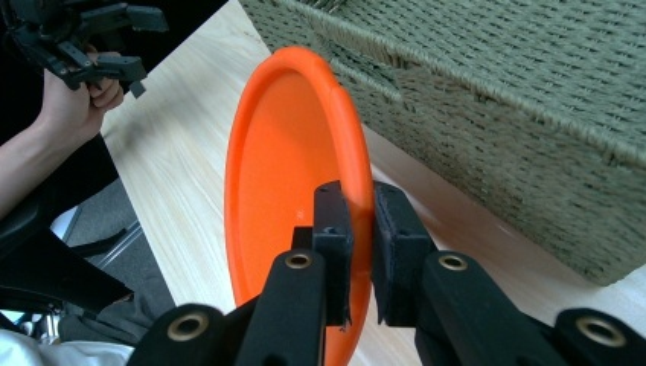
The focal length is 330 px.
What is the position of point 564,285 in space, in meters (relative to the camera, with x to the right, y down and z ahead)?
(0.148, 0.063, 0.202)

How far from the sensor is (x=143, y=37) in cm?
66.6

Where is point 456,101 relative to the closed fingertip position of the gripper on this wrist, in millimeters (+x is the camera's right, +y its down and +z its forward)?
(62, -50, 63)

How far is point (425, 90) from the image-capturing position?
0.190 m

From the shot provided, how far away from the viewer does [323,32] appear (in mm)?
240

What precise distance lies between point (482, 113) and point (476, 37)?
7.61 inches

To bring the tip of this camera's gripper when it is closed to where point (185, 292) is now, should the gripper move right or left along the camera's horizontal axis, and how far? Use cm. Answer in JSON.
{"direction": "left", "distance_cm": 14.0}

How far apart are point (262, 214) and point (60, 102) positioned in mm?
342

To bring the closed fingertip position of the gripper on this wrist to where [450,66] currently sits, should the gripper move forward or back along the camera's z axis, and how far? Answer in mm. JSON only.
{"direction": "forward", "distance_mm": 51}

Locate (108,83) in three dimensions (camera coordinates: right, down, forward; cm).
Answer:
(-26.6, -12.4, 41.0)

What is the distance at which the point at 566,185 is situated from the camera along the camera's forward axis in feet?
0.506

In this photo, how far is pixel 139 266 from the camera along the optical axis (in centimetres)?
132.3

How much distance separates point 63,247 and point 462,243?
1.765ft

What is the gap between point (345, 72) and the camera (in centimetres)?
26.7

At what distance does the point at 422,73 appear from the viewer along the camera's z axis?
0.180 m

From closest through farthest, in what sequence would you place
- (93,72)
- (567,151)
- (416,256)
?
(416,256), (567,151), (93,72)

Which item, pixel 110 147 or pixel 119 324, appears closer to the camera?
pixel 119 324

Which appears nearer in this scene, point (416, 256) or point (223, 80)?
point (416, 256)

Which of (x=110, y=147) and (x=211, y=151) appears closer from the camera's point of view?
(x=211, y=151)

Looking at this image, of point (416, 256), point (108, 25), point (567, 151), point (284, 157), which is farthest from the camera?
point (108, 25)

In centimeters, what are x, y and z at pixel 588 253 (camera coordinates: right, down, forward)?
(14.4, 3.8, 17.7)

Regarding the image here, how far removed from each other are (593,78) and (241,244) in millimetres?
290

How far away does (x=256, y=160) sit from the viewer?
0.633 ft

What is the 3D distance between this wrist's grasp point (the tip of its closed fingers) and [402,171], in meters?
0.182

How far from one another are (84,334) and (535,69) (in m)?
0.598

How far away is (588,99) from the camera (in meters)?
0.247

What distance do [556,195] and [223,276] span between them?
0.866 ft
